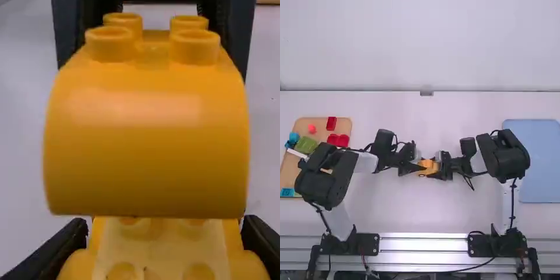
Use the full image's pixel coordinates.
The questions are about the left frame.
The gap from the gripper tips to the curved yellow block seen at <146, 147> is around 6.4 cm.
